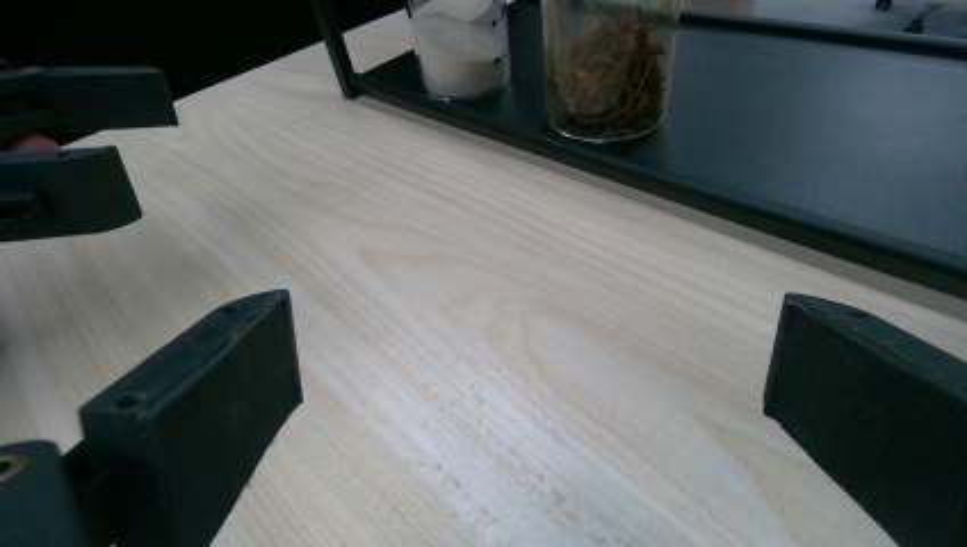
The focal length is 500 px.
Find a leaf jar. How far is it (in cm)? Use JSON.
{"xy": [610, 37], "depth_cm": 22.3}
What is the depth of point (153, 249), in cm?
25.0
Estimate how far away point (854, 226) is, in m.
0.183
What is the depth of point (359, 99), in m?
0.352
